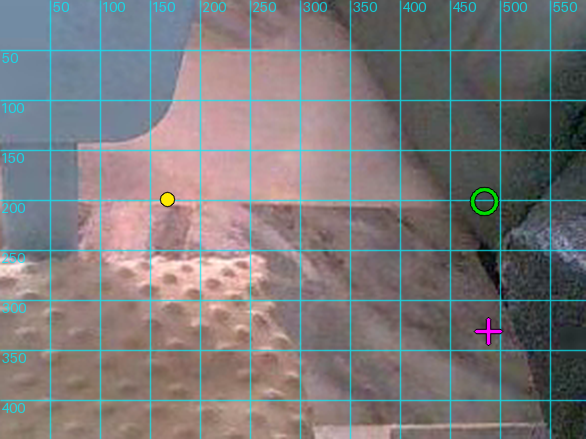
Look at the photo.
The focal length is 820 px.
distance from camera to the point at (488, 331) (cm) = 102.9
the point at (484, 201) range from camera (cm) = 98.0
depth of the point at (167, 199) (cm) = 103.1
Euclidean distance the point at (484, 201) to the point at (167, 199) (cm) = 38.0
